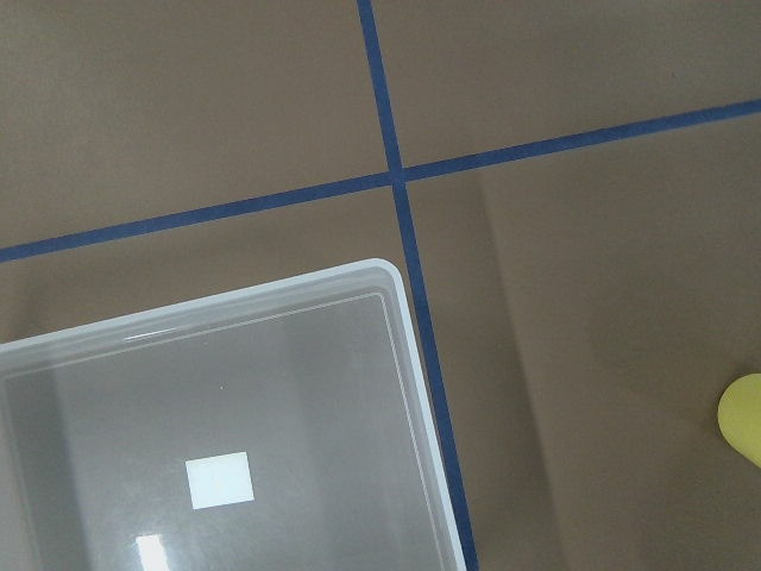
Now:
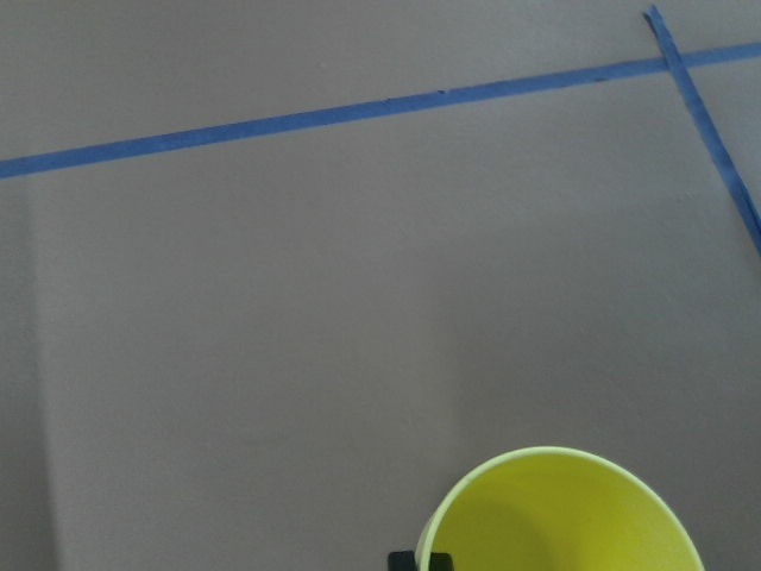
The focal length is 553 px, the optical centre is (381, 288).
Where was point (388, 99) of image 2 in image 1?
[726, 105]
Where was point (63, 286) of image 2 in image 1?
[512, 246]
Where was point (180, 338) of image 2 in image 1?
[588, 282]
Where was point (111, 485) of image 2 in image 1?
[555, 367]
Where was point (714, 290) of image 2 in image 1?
out of view
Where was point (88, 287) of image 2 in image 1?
[527, 247]
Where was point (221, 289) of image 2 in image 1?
[612, 250]
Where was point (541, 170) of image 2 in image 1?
out of view
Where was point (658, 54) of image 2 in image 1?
out of view
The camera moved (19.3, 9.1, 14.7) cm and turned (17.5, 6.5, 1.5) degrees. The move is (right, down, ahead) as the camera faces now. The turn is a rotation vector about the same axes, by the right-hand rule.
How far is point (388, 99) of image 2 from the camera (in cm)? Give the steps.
Same point in image 1: (726, 105)
Lens distortion: small
With the camera's turn undone = (726, 105) rotated by (-17.5, -6.5, -1.5) degrees = (627, 278)
Parallax in x = 627 - 388 = 239 px
Pixels from centre = 627 - 381 = 246 px
Depth = (focal length * move right - pixels from centre * move ahead) / parallax = (553 * 19.3 - 246 * 14.7) / 239 = (10672.9 - 3616.2) / 239 = 7056.7 / 239 = 29.5 cm
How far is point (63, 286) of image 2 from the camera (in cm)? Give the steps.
Same point in image 1: (512, 246)
Lens distortion: small
With the camera's turn undone = (512, 246) rotated by (-17.5, -6.5, -1.5) degrees = (450, 414)
Parallax in x = 450 - 63 = 387 px
Pixels from centre = 450 - 381 = 69 px
Depth = (focal length * move right - pixels from centre * move ahead) / parallax = (553 * 19.3 - 69 * 14.7) / 387 = (10672.9 - 1014.3) / 387 = 9658.6 / 387 = 25.0 cm
